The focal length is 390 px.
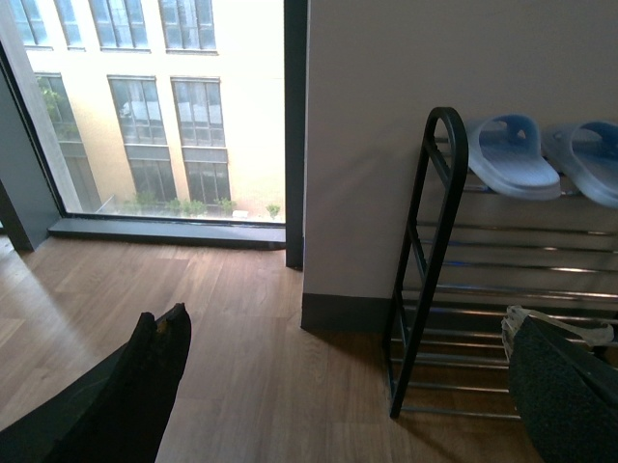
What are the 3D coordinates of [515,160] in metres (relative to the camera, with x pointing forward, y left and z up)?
(0.465, -0.251, 0.093)

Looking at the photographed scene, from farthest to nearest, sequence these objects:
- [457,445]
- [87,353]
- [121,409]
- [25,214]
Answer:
[25,214] > [87,353] > [457,445] > [121,409]

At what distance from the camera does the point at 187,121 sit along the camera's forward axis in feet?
3.067

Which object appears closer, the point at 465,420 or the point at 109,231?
the point at 465,420

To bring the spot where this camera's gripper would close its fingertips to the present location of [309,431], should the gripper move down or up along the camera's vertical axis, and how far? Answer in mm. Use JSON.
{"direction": "down", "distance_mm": 310}

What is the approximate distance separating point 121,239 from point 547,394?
1177mm

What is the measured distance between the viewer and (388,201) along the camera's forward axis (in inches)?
23.39

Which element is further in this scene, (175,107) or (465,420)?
(175,107)

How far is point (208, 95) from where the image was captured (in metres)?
0.890

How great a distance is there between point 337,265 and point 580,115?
39.9 centimetres

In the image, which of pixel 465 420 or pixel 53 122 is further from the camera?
pixel 53 122

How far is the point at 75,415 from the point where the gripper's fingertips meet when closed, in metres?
0.062

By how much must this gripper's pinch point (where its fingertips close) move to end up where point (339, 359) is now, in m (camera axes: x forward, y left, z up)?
(0.670, -0.053, -0.224)

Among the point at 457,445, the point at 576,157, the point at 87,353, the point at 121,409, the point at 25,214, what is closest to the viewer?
the point at 121,409

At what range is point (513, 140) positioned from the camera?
0.497 metres

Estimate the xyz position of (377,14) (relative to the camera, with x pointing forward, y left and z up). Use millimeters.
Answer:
(454, -81, 264)

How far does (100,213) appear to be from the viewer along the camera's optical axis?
3.676 feet

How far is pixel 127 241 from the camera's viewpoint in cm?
111.4

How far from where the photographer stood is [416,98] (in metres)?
0.498

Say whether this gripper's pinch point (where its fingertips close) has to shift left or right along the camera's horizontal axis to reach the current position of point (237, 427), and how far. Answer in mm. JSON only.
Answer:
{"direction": "left", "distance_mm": 132}

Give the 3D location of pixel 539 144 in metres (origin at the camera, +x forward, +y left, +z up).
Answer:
(0.472, -0.285, 0.115)

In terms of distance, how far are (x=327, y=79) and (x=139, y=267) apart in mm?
774

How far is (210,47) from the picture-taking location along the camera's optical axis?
2.703ft

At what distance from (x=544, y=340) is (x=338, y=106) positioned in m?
0.477

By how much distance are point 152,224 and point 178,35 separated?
1.753 ft

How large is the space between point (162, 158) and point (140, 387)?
102.3 cm

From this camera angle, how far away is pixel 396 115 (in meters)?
0.514
